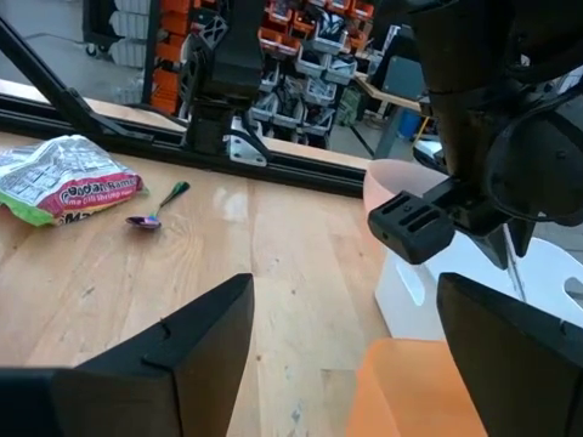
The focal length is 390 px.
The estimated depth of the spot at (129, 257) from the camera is 33.9 centimetres.
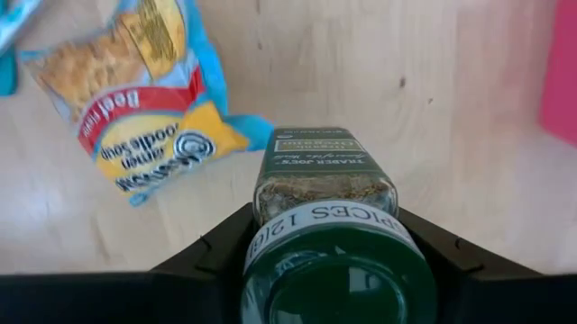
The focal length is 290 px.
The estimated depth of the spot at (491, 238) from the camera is 24.4 centimetres.
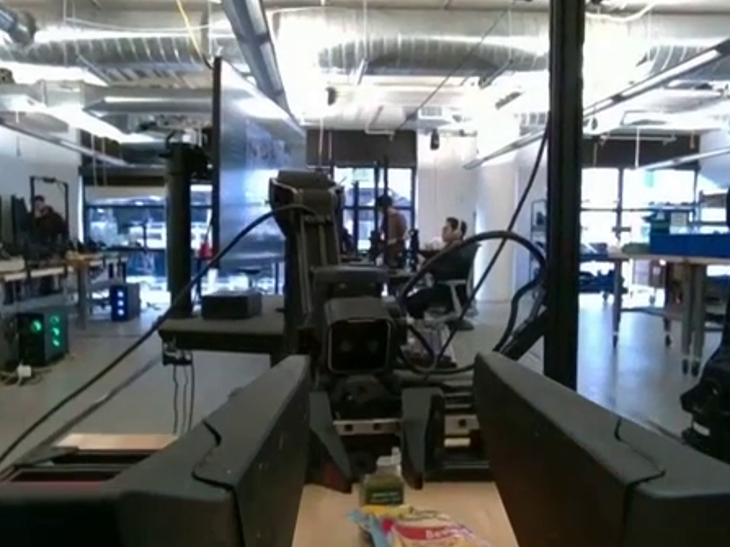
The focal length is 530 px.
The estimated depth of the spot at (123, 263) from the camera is 510.3 centimetres.
